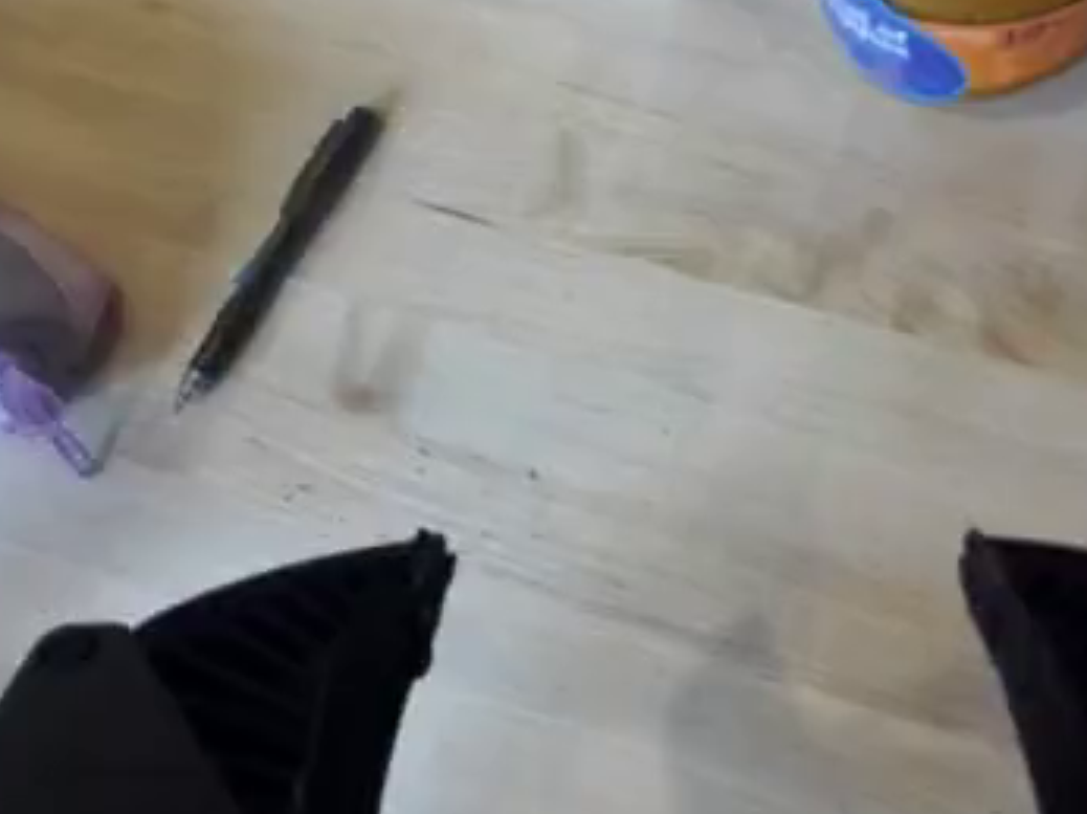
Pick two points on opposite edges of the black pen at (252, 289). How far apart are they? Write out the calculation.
Physical size ≈ 14.6 cm
Opposite edges: (176, 409), (368, 111)
Apparent size = √((368 - 176)² + (409 - 111)²) = 354 px
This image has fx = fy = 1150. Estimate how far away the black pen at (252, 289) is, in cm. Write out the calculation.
Distance = focal length · physical size / apparent size = 1150 · 14.6 / 354 = 47.4 cm
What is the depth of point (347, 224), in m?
0.474
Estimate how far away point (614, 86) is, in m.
0.471
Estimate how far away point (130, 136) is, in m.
0.497
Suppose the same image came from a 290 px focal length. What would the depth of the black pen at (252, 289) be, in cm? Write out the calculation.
Distance = focal length · physical size / apparent size = 290 · 14.6 / 354 = 12.0 cm
